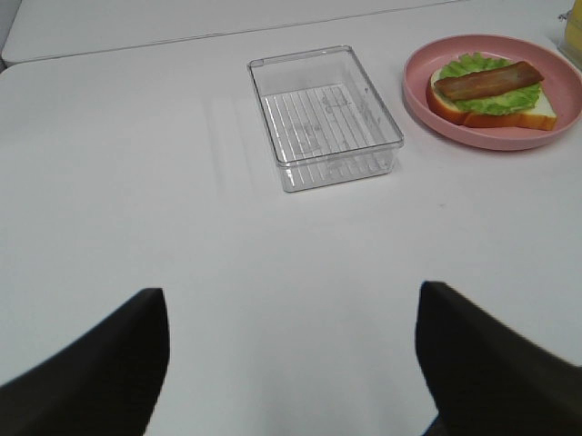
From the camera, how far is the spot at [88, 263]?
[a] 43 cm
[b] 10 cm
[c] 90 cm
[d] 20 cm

a

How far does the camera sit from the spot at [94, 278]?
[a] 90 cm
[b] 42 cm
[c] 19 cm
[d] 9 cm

b

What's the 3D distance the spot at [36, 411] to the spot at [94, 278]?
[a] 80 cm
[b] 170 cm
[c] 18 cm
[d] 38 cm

d

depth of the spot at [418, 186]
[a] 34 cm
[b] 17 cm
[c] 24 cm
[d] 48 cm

d

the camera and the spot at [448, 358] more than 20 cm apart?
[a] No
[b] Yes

a

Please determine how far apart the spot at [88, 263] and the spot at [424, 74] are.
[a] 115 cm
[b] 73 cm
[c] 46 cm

c

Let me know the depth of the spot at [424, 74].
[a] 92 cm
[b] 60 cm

b

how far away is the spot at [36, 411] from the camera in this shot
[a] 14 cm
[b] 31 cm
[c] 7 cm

c

